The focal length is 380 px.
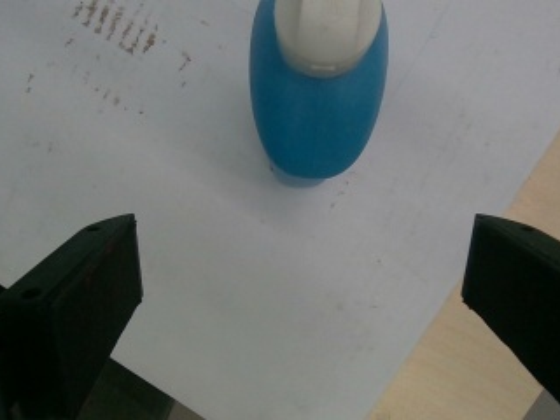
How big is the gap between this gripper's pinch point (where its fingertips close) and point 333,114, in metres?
0.087

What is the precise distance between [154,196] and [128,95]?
0.086m

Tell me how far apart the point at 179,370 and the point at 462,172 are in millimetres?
278

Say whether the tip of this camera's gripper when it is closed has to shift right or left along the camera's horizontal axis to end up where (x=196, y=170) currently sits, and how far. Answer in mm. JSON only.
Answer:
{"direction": "left", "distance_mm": 72}

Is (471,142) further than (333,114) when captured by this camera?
Yes

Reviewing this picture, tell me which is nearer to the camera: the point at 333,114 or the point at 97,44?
the point at 333,114

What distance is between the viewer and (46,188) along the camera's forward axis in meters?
0.309

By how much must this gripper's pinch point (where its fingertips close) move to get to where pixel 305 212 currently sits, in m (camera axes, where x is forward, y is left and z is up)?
(0.193, -0.015, 0.004)

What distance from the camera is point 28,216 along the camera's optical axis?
0.310 meters

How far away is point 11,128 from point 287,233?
0.248 meters

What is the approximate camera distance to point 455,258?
0.303m

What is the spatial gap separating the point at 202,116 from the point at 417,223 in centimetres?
19.1

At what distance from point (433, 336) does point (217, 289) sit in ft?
0.577

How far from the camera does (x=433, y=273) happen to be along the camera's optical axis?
304 mm

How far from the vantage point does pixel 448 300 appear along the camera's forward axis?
305 mm

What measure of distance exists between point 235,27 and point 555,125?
10.28 inches

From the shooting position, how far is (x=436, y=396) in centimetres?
30.6

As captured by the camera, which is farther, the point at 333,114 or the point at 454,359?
the point at 454,359

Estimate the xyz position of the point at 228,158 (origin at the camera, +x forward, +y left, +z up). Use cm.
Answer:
(30.6, 4.2, 4.2)

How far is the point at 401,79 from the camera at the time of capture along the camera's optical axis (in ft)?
0.989

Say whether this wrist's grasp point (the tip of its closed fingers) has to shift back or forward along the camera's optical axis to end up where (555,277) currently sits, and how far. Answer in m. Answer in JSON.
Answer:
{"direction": "back", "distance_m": 0.041}

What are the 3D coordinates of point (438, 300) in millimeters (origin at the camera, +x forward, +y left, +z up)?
(305, -125, -71)

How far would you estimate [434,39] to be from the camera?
0.984ft

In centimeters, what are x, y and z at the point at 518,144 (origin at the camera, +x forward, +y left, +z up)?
(30.0, -18.5, 5.1)

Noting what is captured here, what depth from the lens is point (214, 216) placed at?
308mm
